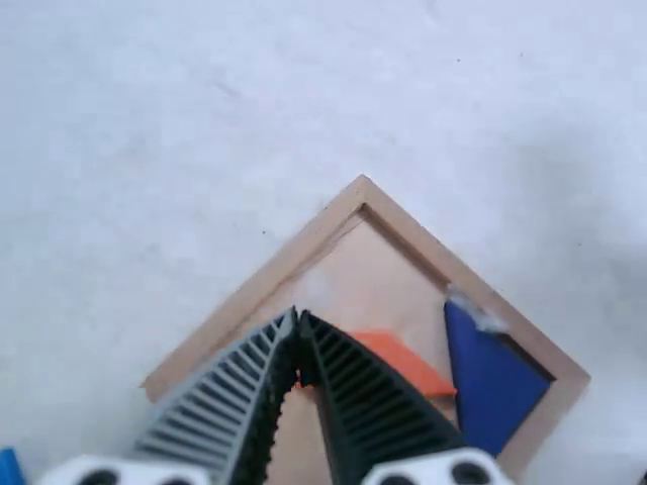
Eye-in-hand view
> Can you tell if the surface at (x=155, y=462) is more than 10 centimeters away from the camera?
No.
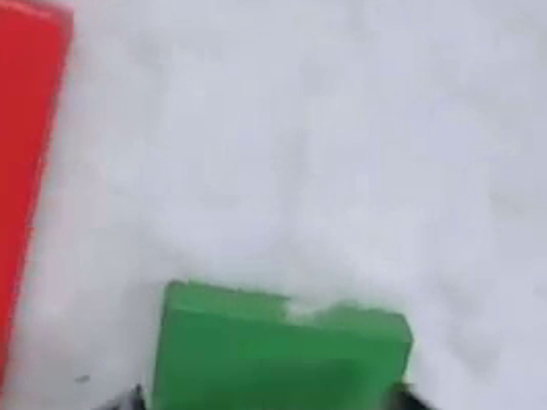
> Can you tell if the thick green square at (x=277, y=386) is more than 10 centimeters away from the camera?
Yes.
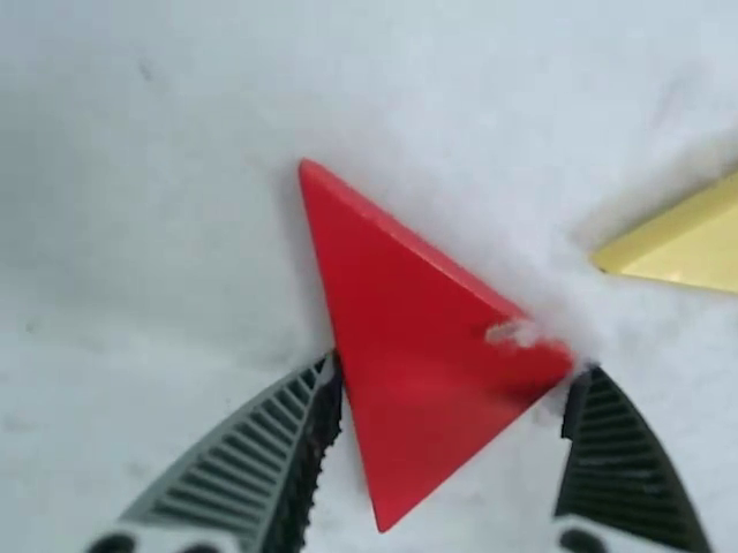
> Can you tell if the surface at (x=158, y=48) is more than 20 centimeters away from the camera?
No.
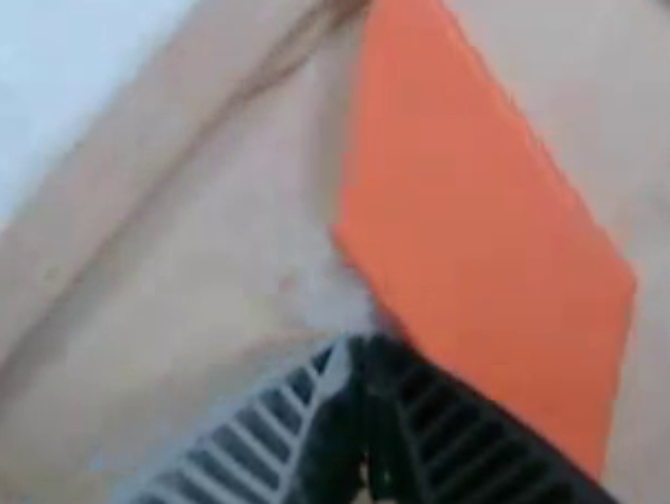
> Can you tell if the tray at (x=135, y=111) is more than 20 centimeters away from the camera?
No.
